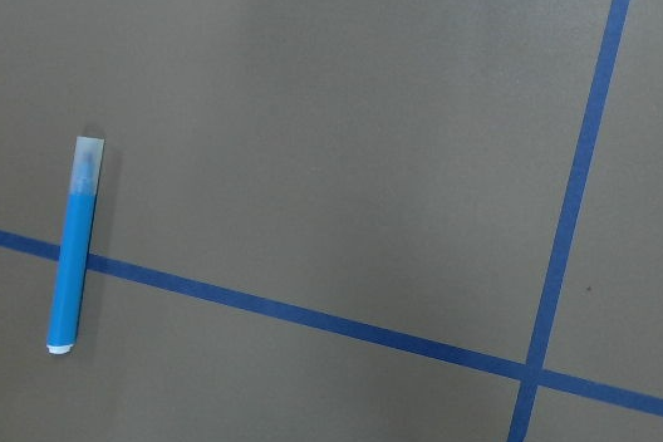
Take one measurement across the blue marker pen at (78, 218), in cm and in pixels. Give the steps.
Actual span ≈ 13.2 cm
Endpoints: (59, 353), (90, 138)
Span in pixels = √((90 - 59)² + (353 - 138)²) = 217 px
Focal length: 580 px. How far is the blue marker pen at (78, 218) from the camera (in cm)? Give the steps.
Depth = focal length · actual span / span in pixels = 580 · 13.2 / 217 = 35.3 cm
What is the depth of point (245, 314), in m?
0.35
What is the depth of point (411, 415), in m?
0.34
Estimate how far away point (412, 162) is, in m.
0.35
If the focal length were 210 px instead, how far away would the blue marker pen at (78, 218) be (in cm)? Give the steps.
Depth = focal length · actual span / span in pixels = 210 · 13.2 / 217 = 12.8 cm
